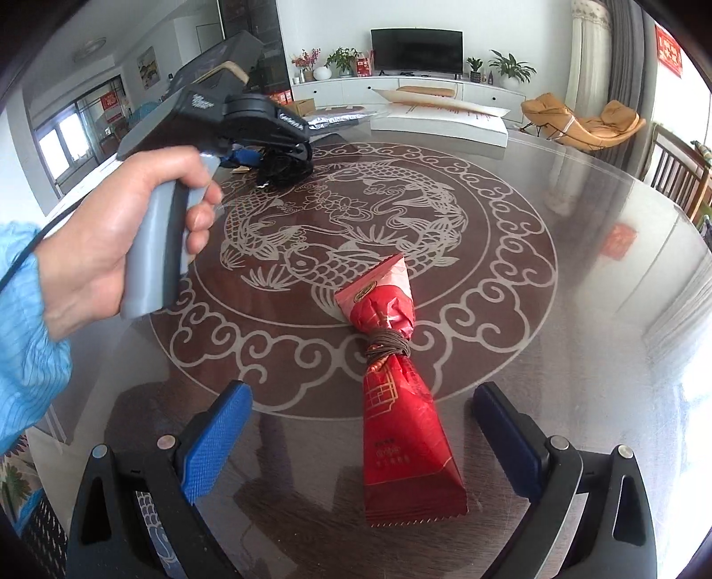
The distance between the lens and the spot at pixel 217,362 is 13.8cm.
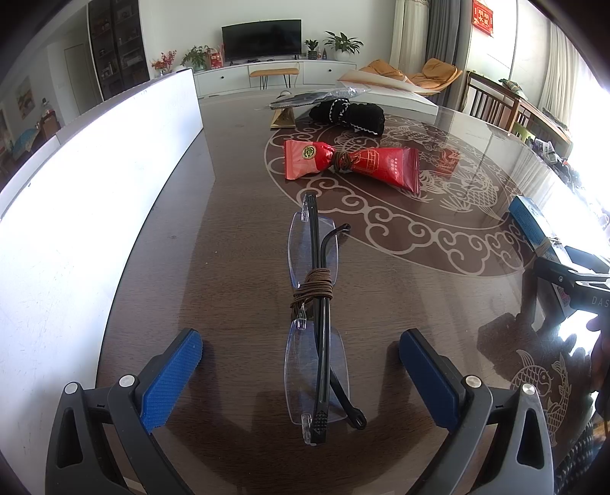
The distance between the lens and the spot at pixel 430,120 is 34.2cm.
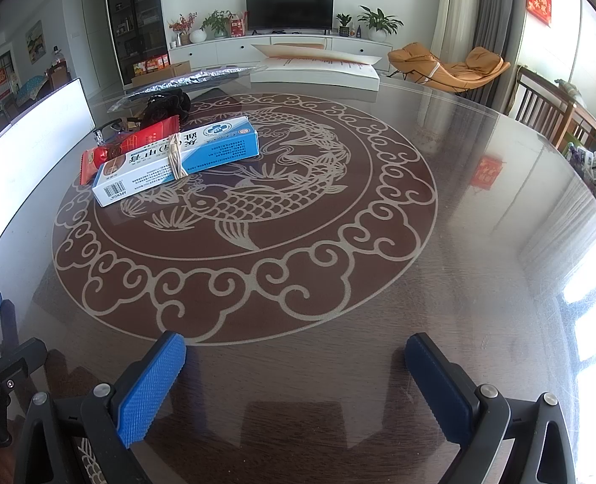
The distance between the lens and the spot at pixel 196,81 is 26.7cm.
